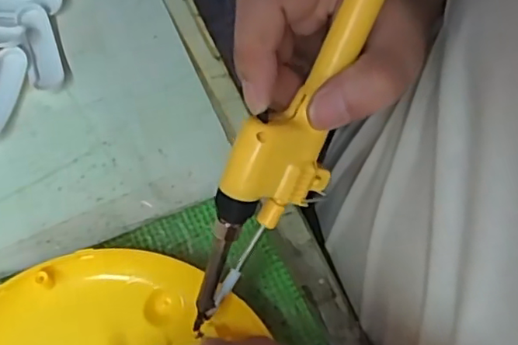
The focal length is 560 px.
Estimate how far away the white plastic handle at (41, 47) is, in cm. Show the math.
Edge pixels: (32, 5), (51, 89)
Actual size ≈ 6.0 cm
Size in the image = √((51 − 32)² + (89 − 5)²) = 86 px
Distance = focal length × actual size ÷ size in the image = 560 × 6.0 ÷ 86 = 39.1 cm
